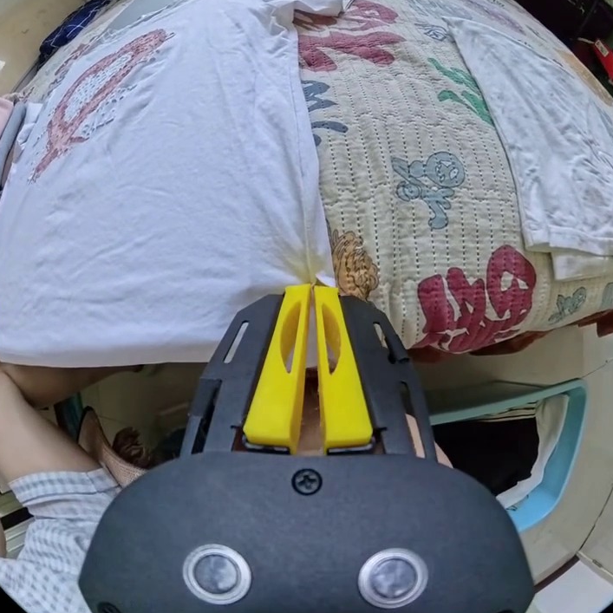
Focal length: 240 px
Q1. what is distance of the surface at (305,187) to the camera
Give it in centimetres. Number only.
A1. 32.5

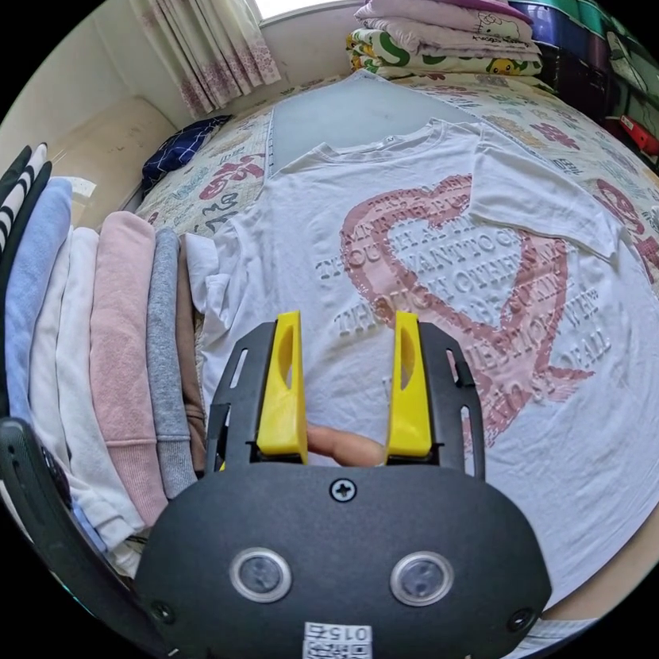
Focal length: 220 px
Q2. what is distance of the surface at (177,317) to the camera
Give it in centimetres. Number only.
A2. 52.7

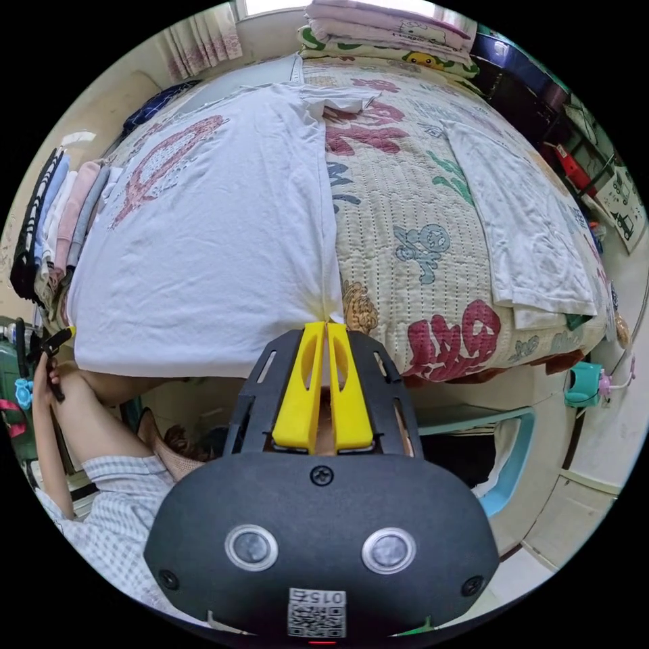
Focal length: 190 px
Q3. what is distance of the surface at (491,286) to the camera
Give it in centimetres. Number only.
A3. 32.6

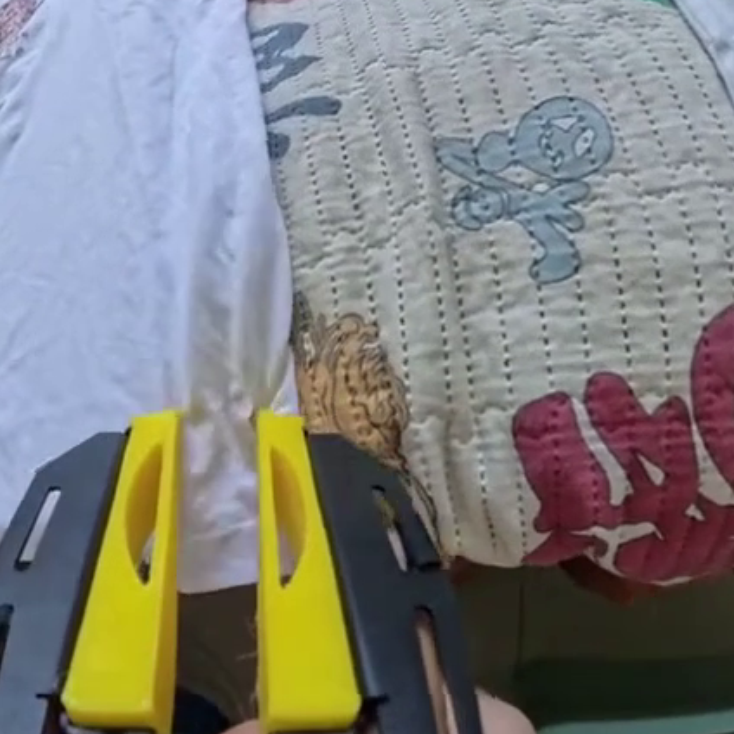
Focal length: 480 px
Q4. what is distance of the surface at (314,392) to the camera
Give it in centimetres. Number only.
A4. 35.2

